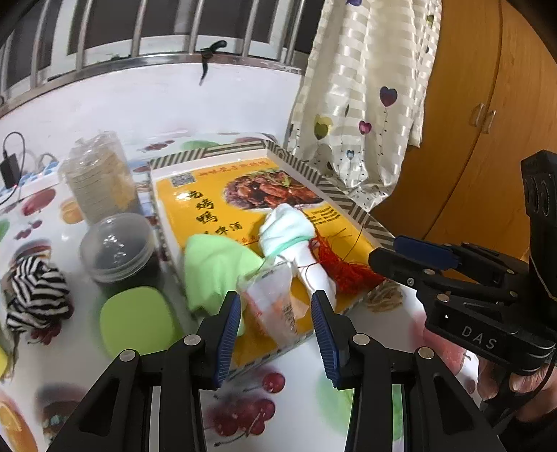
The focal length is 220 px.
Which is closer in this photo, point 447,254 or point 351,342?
point 351,342

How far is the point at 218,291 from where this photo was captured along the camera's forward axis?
0.474 feet

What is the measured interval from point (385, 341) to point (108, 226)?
280 mm

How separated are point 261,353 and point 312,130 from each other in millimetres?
627

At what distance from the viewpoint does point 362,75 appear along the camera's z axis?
54.8 centimetres

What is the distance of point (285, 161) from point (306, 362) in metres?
0.322

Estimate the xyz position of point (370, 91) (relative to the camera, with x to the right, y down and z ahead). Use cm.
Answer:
(29.0, -43.3, 57.3)

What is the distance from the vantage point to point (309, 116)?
0.622m

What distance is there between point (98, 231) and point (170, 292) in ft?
0.287

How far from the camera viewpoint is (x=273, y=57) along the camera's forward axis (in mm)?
555

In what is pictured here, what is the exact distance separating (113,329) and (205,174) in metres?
0.291

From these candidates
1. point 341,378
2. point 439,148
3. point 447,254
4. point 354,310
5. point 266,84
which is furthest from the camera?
point 439,148

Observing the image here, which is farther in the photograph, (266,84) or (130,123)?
(266,84)

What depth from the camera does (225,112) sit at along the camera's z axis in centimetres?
53.5

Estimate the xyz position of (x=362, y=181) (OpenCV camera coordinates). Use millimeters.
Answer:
(292, -157, 733)

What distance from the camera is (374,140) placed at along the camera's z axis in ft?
2.118

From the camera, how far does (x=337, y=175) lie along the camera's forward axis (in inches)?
28.38

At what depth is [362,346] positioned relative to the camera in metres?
0.070

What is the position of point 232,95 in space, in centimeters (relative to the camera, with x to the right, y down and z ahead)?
(-12.0, -34.9, 51.3)

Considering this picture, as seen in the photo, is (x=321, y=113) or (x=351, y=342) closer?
(x=351, y=342)

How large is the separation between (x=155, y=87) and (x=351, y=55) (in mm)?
515

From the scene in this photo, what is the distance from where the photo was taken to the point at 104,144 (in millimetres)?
145

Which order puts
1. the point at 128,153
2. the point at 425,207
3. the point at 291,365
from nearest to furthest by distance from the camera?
the point at 291,365 → the point at 128,153 → the point at 425,207
